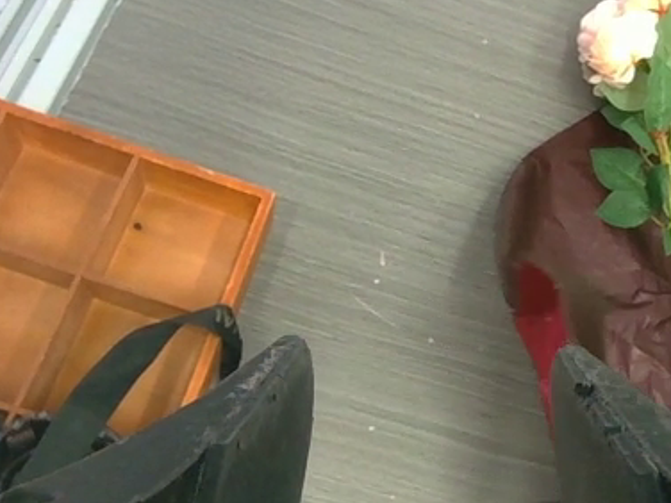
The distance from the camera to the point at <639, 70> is 21.7 in.
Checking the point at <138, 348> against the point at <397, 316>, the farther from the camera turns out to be the point at <397, 316>.
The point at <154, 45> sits 23.2 in from the camera.
